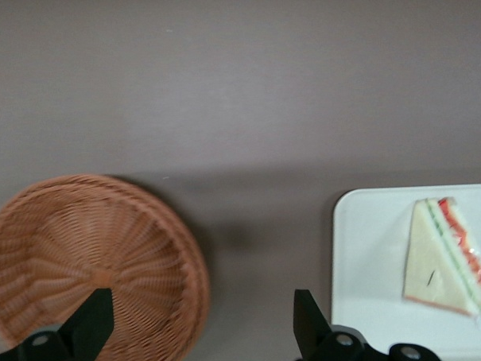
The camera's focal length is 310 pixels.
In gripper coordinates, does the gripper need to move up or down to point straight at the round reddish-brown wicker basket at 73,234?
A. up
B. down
B

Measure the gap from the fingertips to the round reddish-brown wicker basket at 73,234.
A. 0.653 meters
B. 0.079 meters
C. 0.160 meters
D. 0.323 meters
D

